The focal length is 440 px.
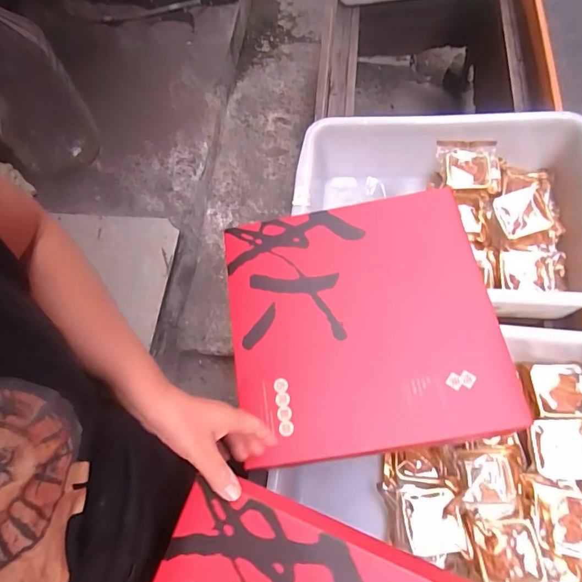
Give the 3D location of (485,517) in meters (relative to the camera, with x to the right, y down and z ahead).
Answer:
(0.275, 0.321, 0.618)

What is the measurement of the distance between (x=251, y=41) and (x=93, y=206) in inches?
42.17

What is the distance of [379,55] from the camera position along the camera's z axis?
1763 millimetres

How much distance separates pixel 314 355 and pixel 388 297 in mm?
129

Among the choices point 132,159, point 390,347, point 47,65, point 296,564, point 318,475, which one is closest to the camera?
point 296,564

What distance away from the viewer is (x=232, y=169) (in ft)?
5.12

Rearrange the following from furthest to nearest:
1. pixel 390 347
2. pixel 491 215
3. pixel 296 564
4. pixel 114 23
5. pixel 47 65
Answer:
pixel 114 23
pixel 47 65
pixel 491 215
pixel 390 347
pixel 296 564

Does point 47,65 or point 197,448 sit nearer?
point 197,448

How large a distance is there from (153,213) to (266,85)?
784 mm

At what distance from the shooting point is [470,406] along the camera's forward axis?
0.53 metres

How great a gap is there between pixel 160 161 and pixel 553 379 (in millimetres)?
1269

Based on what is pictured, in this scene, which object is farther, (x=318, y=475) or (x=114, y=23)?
(x=114, y=23)

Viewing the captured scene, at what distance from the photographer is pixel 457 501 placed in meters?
0.62

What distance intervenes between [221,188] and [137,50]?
0.70 meters

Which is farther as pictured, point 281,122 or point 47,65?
point 281,122

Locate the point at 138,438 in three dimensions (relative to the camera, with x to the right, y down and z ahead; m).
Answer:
(-0.137, 0.132, 0.393)

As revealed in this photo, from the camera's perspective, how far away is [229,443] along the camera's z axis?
0.51m

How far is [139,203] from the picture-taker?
1370 millimetres

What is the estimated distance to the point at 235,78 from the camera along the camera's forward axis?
1870 mm

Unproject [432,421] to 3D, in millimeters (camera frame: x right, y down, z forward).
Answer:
(172, 159, 531)

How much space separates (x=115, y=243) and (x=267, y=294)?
75.0cm

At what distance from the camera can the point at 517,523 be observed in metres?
0.60

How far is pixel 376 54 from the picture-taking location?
5.774 ft
